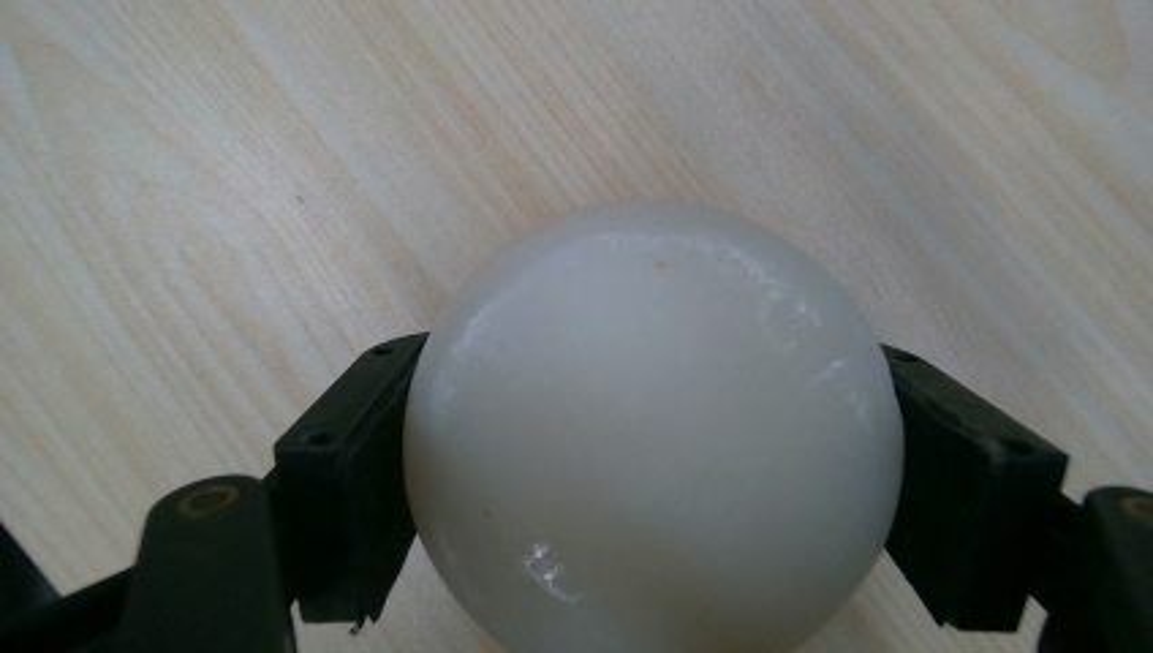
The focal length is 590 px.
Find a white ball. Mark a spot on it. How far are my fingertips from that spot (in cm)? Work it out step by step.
Where the fingertips would meet: at (622, 360), depth ≈ 11.2 cm
White ball: at (654, 425), depth ≈ 7.0 cm
Ahead = object depth − fingertip depth = 7.0 − 11.2 = -4.2 cm
Right of the fingertips ≈ 0.0 cm
Down from the fingertips ≈ 0.5 cm
Distance = √(ahead² + right² + down²) = √((-4.2)² + 0.0² + 0.5²) = 4.2 cm
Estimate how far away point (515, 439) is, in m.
0.07
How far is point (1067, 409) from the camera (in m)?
0.12
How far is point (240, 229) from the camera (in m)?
0.12
